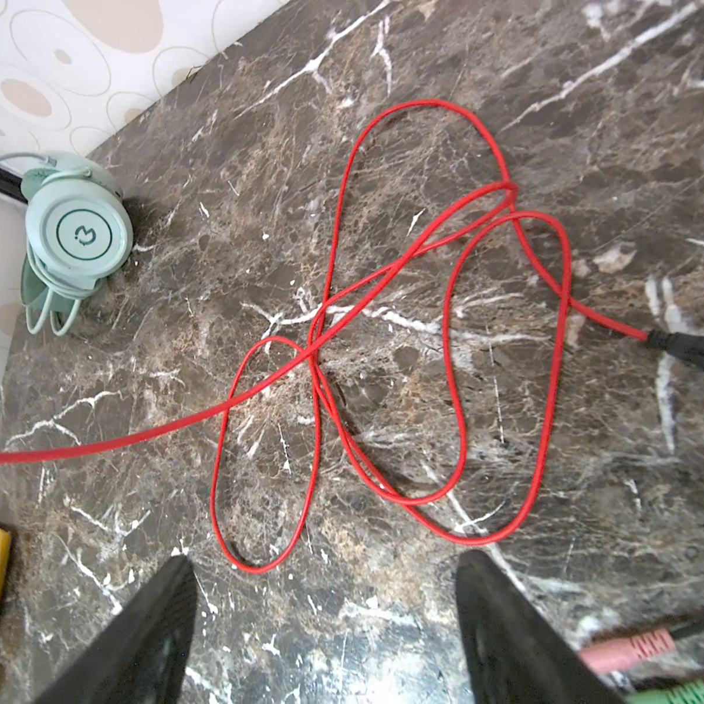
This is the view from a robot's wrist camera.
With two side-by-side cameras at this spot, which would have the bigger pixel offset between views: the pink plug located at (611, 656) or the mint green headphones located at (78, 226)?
the pink plug
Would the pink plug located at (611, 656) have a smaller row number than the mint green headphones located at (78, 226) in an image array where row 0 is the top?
no
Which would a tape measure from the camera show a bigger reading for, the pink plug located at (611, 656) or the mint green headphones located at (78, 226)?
the mint green headphones
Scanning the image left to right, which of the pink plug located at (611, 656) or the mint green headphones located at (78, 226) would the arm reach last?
the pink plug
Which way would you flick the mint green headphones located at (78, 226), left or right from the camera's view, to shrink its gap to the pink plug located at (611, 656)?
right
